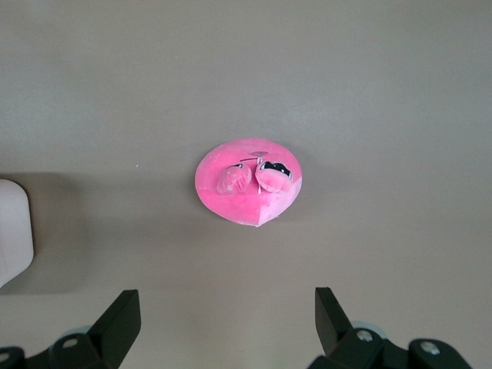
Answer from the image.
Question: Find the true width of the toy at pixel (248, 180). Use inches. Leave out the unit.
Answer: 6.6

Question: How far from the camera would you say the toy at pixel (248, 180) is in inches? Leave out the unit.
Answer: 17.4

